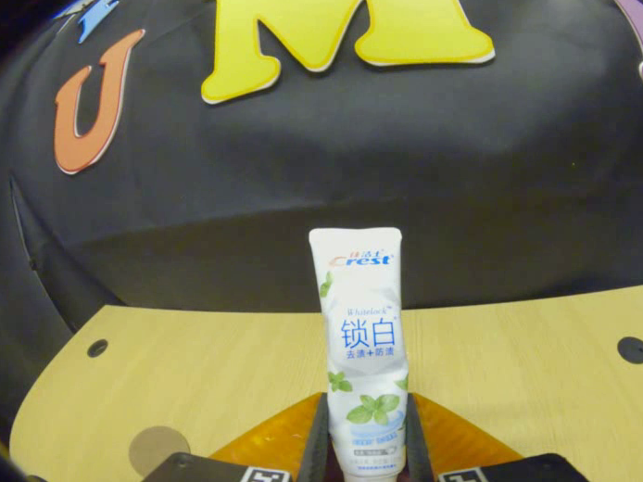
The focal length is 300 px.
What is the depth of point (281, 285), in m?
0.42
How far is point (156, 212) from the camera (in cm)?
36.9
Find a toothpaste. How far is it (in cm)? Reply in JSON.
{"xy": [364, 347], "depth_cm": 11.8}
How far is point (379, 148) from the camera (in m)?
0.30
